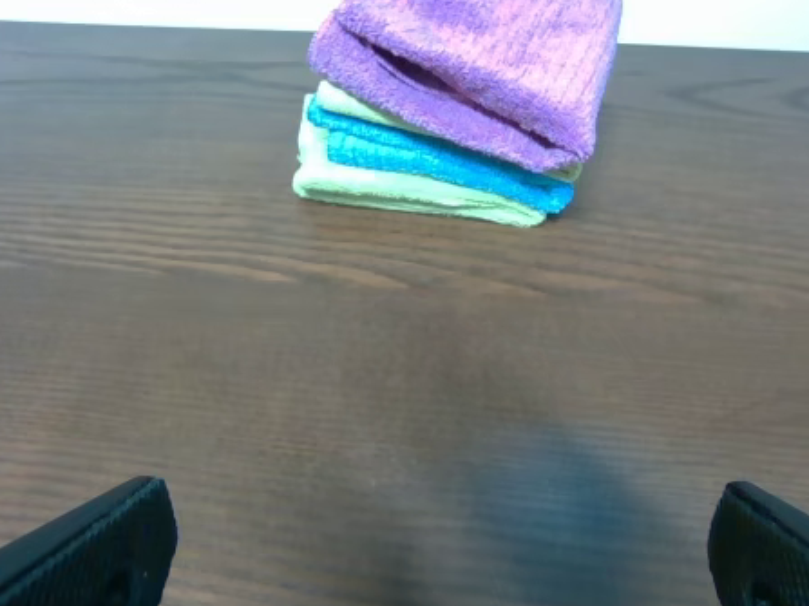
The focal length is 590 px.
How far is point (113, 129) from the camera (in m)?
0.439
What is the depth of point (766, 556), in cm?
7.9
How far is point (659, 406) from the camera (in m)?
0.271
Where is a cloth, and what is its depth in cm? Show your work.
Location: (475, 53)
Edge pixels: (321, 73), (609, 73)
Size in pixels = 609 - 321 = 288 px
Actual size: about 15.0 cm
Distance from the camera = focal length * actual size / size in pixels = 590 * 15.0 / 288 = 30.7 cm
